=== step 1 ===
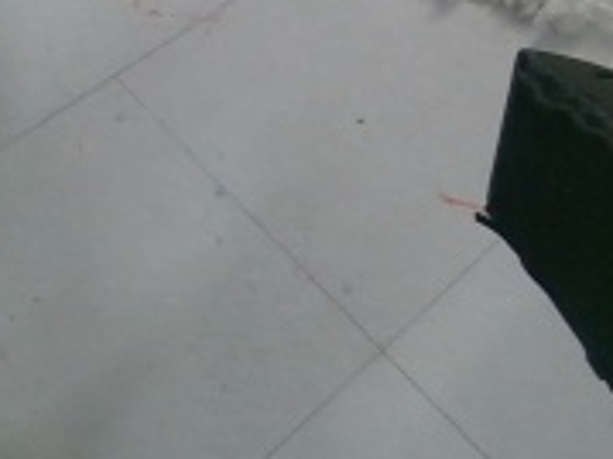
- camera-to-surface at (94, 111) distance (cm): 18.0
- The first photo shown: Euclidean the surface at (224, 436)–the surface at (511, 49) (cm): 12.7
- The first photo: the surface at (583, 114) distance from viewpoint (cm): 9.5
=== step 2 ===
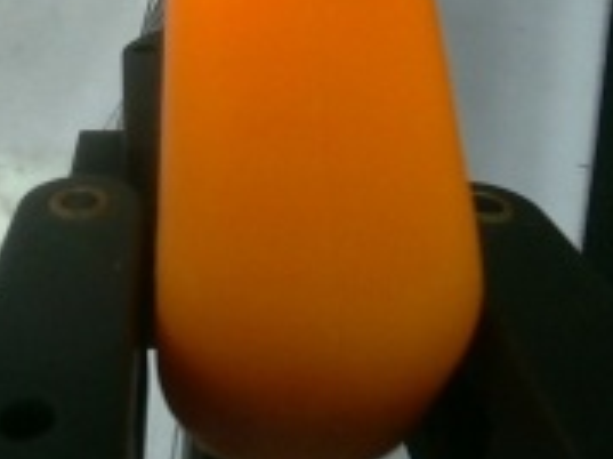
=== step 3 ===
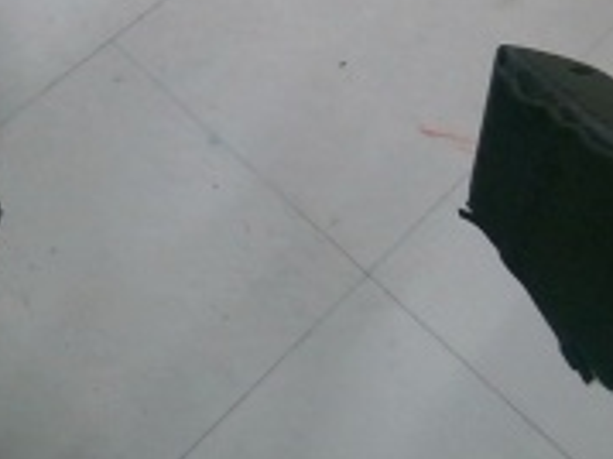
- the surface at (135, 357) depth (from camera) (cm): 16.6
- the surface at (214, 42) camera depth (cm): 19.9
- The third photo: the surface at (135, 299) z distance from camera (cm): 17.1
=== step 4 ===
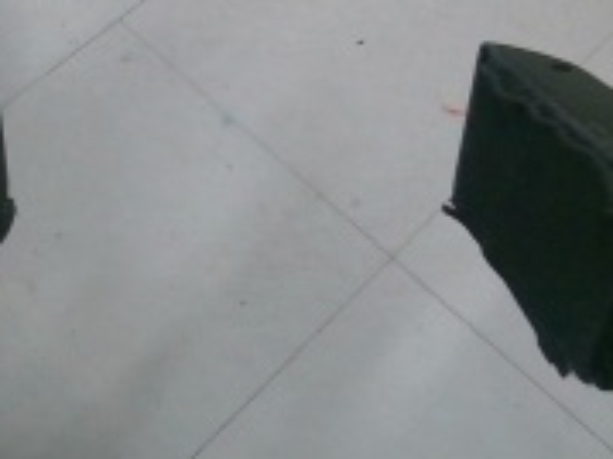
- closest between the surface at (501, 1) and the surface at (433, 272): surface at (433, 272)
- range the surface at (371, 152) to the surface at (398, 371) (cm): 5.1
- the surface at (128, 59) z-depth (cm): 18.5
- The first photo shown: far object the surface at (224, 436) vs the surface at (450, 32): surface at (450, 32)
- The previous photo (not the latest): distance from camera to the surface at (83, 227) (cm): 17.6
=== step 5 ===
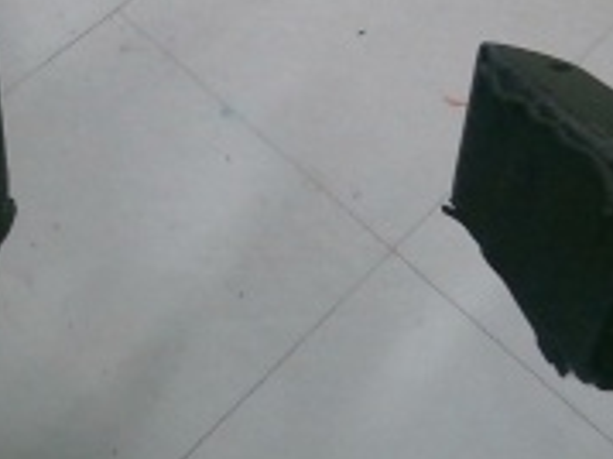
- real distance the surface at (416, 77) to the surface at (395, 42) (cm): 1.1
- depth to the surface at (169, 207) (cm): 16.7
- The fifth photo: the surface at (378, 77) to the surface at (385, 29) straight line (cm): 1.5
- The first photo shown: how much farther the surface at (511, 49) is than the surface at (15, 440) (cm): 6.2
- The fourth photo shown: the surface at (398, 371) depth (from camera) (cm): 16.0
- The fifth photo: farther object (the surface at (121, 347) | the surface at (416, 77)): surface at (416, 77)
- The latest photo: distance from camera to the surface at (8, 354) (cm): 15.2
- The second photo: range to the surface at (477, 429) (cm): 7.4
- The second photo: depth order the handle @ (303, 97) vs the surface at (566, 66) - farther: surface at (566, 66)
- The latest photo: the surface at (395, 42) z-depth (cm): 18.8
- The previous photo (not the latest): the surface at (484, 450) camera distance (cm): 15.5
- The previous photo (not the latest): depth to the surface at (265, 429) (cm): 15.3
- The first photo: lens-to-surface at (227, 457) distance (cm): 15.0
